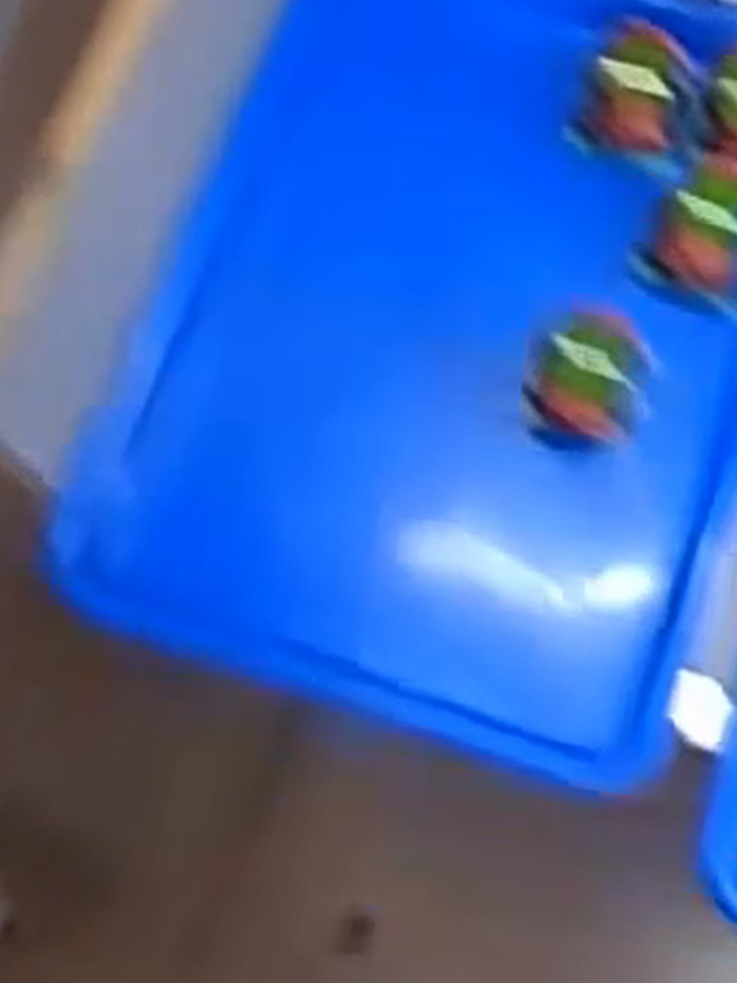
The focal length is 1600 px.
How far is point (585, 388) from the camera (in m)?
0.617
